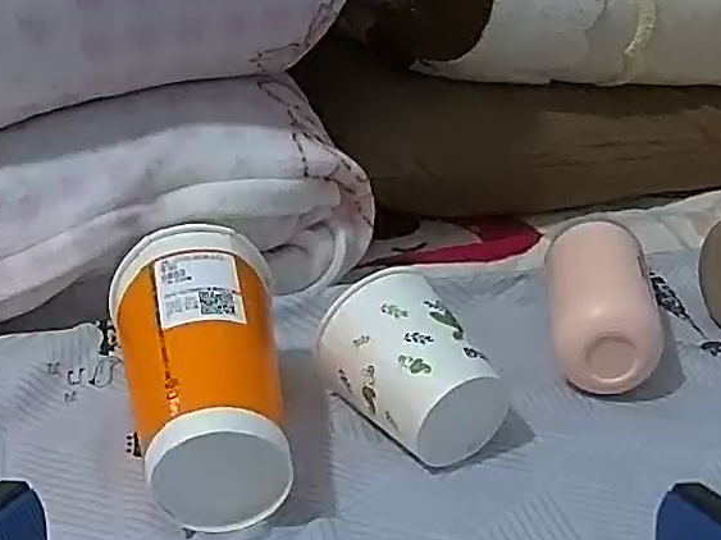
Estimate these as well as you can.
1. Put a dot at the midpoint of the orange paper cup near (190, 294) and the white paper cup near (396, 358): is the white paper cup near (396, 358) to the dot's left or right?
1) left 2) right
2) right
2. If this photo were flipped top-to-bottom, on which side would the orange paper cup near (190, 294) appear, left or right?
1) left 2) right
1) left
